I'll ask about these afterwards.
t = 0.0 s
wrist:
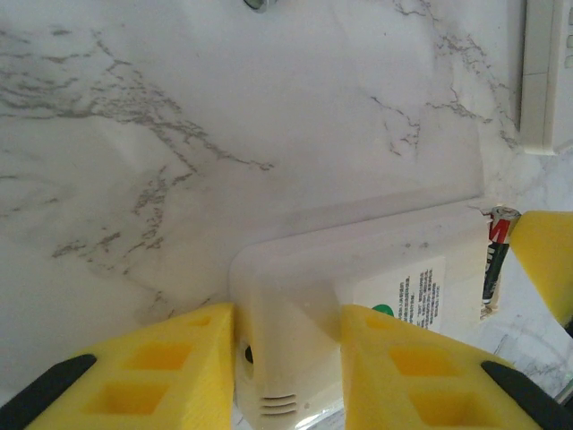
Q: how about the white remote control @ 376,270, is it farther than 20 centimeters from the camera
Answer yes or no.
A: no
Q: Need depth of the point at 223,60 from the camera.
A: 8.0 centimeters
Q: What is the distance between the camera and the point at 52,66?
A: 6.3 centimeters
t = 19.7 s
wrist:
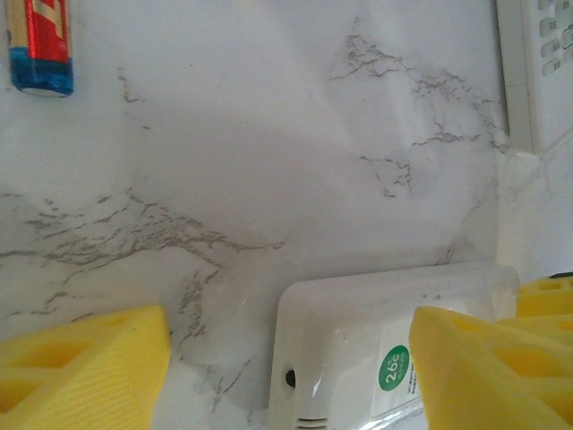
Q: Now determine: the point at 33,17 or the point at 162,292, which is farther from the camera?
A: the point at 162,292
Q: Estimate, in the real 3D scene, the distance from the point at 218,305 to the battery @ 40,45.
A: 7.3 centimeters
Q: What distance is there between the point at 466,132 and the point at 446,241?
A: 4.9 centimeters
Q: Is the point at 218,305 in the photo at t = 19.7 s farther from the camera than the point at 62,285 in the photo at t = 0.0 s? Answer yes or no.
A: yes
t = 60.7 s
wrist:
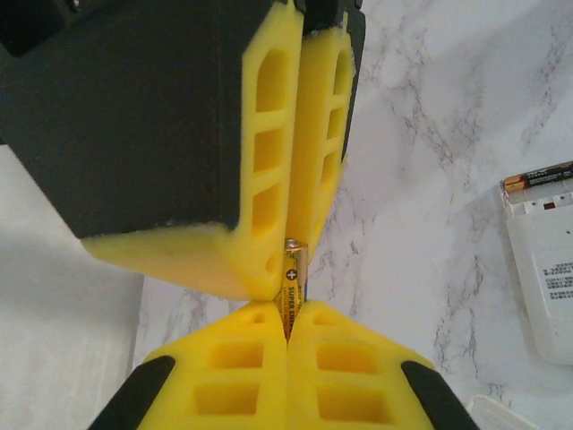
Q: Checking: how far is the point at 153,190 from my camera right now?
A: 5.4 centimeters
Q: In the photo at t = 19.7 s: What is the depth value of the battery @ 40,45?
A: 6.4 centimeters
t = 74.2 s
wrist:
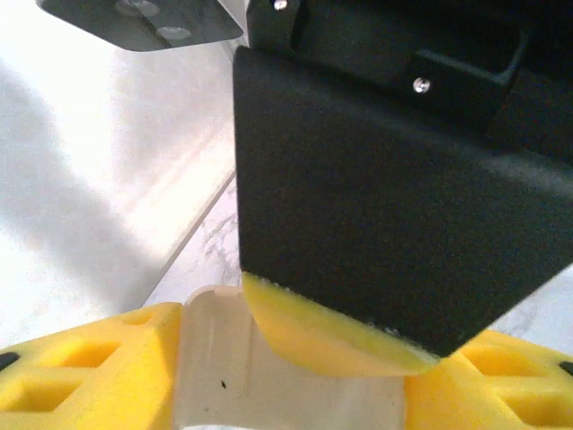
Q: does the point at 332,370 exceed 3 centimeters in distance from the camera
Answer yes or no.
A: yes
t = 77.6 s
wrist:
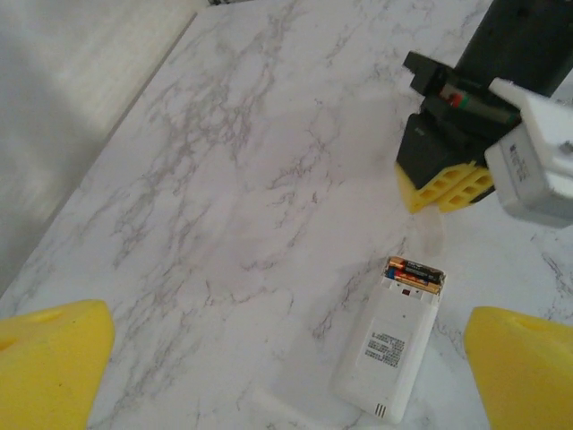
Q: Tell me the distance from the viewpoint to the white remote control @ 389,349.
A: 27.0 centimeters
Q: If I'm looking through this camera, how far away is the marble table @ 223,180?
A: 44.8 centimeters
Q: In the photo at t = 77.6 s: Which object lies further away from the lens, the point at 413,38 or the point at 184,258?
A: the point at 413,38
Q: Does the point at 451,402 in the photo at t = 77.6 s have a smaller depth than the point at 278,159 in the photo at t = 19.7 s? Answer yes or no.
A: no
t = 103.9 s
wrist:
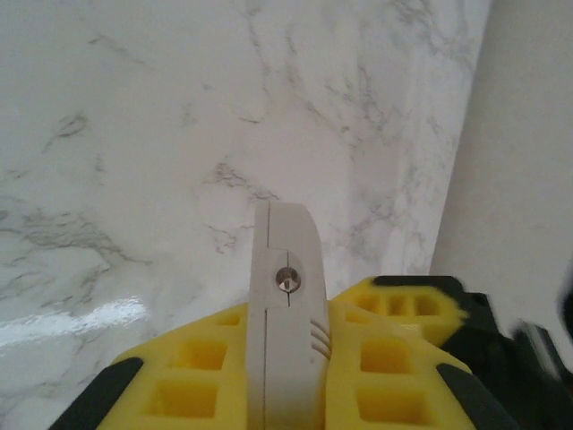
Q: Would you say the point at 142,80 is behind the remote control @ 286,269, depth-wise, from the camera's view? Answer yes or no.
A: yes
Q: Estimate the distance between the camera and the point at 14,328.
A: 14.5 centimeters
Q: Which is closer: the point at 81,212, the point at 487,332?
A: the point at 487,332
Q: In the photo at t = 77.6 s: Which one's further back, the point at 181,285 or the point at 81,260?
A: the point at 81,260
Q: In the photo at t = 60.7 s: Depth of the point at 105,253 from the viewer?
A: 6.6 centimeters
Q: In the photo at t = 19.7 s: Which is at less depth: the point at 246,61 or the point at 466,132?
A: the point at 246,61
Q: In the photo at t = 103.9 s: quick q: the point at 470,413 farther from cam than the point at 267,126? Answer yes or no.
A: no
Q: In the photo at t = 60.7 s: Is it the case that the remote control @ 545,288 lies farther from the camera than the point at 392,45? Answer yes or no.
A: no
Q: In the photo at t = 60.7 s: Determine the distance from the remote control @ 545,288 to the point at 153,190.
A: 24.9 centimeters
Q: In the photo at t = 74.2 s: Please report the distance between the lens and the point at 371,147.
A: 4.7 centimeters
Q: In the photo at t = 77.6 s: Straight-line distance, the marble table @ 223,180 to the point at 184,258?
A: 11.0 centimeters
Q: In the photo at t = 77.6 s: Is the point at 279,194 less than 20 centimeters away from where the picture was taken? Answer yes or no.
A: no
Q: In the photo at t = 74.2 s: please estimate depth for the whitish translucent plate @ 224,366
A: 8.6 centimeters
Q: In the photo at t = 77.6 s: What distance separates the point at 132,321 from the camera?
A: 38.3 centimeters
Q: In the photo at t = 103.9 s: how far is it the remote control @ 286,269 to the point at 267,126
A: 17.7 centimeters
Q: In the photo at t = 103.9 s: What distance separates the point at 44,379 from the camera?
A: 15.9 centimeters
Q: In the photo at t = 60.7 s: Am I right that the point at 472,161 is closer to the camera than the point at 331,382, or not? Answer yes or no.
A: no
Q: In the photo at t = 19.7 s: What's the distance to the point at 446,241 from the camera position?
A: 15.7 centimeters
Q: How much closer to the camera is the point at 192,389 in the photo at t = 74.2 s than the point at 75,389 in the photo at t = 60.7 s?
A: 39.8 centimeters
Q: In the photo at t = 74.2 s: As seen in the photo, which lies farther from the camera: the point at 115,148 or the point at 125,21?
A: the point at 115,148
